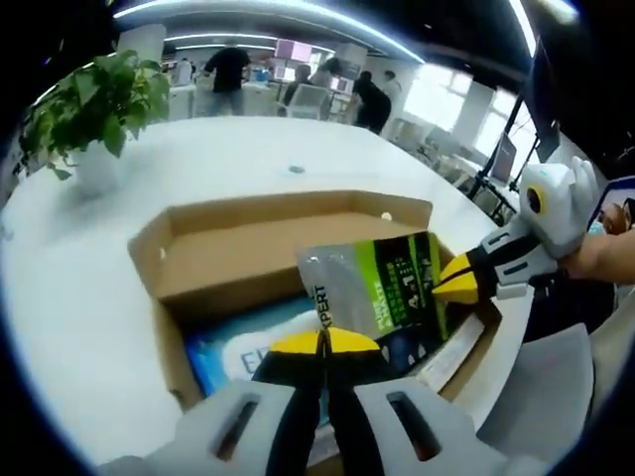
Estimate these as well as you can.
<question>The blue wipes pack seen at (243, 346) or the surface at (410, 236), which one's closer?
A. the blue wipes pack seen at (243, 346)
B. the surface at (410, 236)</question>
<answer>A.</answer>
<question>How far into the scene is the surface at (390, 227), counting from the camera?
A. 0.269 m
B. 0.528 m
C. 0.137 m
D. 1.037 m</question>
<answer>A.</answer>
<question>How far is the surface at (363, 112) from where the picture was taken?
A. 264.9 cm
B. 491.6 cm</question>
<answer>A.</answer>
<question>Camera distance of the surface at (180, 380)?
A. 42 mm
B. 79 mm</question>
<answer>B.</answer>
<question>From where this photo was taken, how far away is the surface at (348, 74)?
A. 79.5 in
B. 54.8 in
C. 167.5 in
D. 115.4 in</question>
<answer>D.</answer>
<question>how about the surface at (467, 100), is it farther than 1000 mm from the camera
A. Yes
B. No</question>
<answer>A.</answer>
